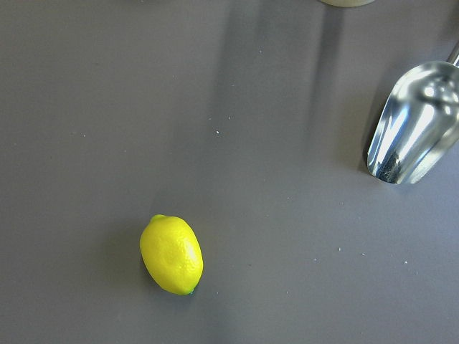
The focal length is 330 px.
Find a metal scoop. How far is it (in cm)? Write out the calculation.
Position in the image: (418, 125)
Edges: (399, 182), (443, 61)
Size in pixels = √((443 - 399)² + (182 - 61)²) = 129 px
Physical size ≈ 15.0 cm
Distance = focal length × physical size / size in pixels = 330 × 15.0 / 129 = 38.4 cm
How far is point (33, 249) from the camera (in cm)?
40.6
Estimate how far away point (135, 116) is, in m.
0.421
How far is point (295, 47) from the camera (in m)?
0.429
